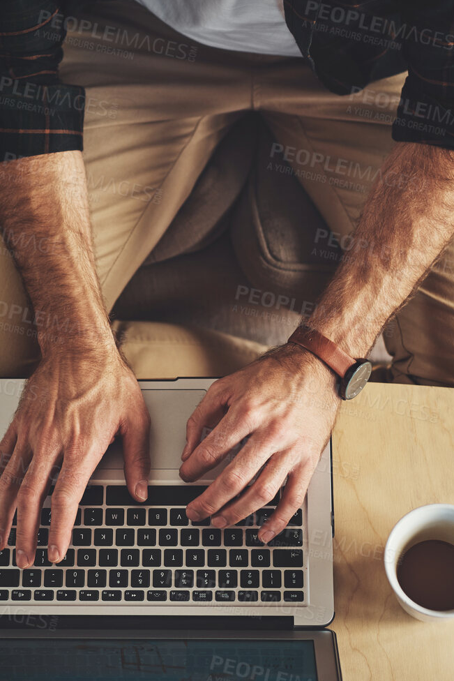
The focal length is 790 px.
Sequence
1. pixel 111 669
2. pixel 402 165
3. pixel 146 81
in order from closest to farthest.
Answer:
pixel 111 669 → pixel 402 165 → pixel 146 81

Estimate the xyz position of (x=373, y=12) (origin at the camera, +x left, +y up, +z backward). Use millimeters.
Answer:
(-186, 415, -971)

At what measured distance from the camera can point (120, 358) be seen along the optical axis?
37.0 inches

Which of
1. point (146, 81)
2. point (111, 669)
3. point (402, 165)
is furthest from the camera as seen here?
point (146, 81)

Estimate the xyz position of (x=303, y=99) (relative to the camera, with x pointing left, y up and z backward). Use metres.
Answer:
(-0.12, 0.37, -1.19)

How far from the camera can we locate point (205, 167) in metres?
1.29

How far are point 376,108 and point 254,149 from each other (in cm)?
22

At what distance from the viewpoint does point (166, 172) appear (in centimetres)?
122

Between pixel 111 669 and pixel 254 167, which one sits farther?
pixel 254 167

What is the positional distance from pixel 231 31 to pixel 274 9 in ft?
0.29

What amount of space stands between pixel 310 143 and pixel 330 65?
0.18 metres

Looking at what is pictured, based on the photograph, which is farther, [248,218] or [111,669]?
[248,218]

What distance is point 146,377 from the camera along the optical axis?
108 centimetres

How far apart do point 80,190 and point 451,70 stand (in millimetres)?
488

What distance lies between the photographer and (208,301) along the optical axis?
130cm

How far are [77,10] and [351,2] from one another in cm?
38

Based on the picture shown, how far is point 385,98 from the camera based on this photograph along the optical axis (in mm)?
1188

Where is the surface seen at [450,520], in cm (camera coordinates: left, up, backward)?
(-21, -17, -80)

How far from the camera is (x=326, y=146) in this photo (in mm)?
1220

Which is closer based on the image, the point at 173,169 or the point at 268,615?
the point at 268,615

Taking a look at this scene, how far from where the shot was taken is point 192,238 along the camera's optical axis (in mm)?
1299

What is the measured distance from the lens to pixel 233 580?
2.72 feet

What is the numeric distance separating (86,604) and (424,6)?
2.44 ft
